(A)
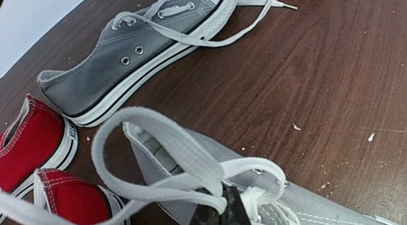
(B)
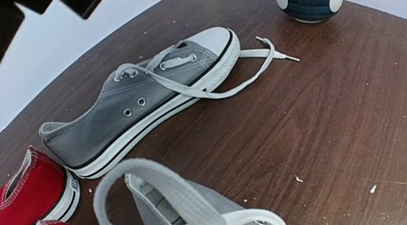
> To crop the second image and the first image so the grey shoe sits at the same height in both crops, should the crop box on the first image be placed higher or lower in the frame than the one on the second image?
higher
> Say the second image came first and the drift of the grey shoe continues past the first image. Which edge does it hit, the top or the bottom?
the top
